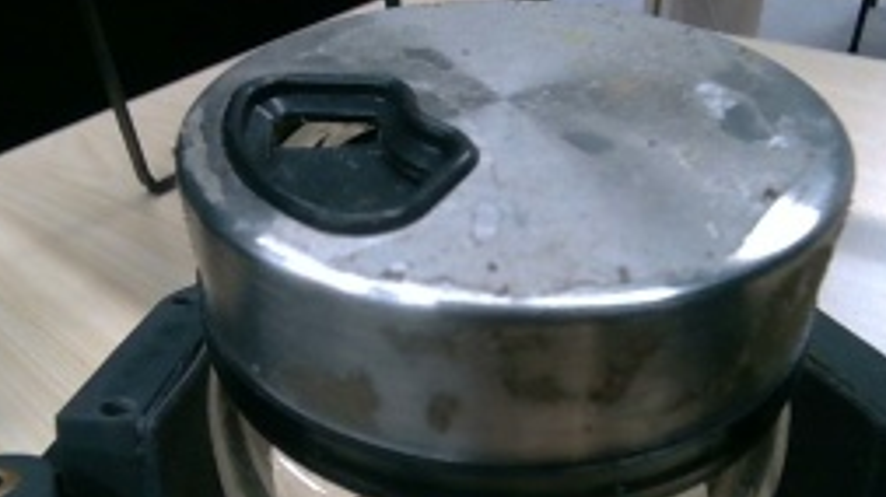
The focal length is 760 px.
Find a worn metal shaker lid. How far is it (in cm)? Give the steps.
Position in the image: (516, 190)
Endpoints: (202, 266), (835, 236)
Span in the image = √((835 − 202)² + (266 − 236)²) = 634 px
Physical span ≈ 5.0 cm
Distance from the camera = focal length × physical span / span in the image = 760 × 5.0 / 634 = 6.0 cm
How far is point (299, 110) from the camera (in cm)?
6.7
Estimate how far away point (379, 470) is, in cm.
6.1
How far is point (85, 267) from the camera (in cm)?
35.0
